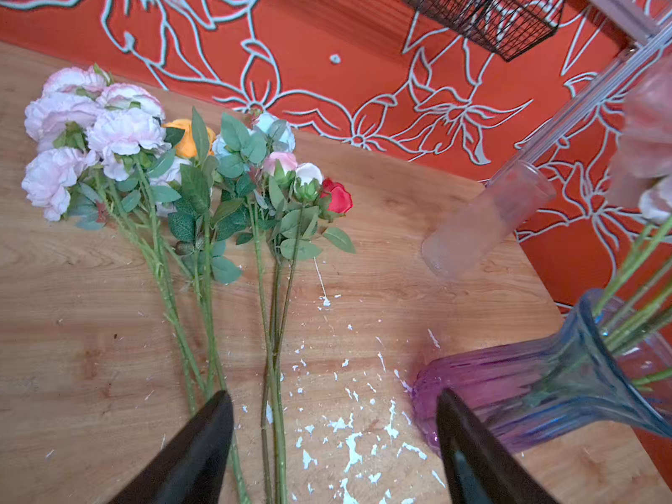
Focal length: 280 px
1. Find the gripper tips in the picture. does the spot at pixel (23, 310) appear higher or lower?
In the picture, the spot at pixel (23, 310) appears higher than the gripper tips.
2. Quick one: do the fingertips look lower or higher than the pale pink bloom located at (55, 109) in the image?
The fingertips are lower in the image.
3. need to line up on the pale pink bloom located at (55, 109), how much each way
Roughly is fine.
Move the gripper 282 mm left and 72 mm up.
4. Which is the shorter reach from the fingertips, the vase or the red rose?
That would be the vase.
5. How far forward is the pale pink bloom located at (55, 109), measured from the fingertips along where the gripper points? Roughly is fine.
260 mm more.
